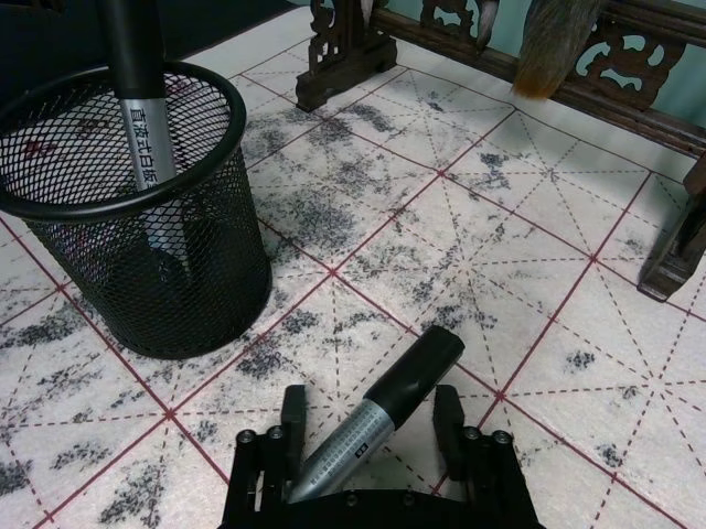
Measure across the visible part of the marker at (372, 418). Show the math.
Actual size ≈ 1.6 cm
Edges: (359, 405), (389, 435)
Size in the image = sqrt((389 - 359)^2 + (435 - 405)^2) = 42 px
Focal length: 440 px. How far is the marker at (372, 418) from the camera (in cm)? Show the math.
Depth = focal length * actual size / size in the image = 440 * 1.6 / 42 = 16.8 cm
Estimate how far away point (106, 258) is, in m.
0.145
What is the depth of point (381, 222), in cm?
25.1
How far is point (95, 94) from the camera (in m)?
0.177
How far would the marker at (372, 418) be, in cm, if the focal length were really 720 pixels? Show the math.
Depth = focal length * actual size / size in the image = 720 * 1.6 / 42 = 27.4 cm
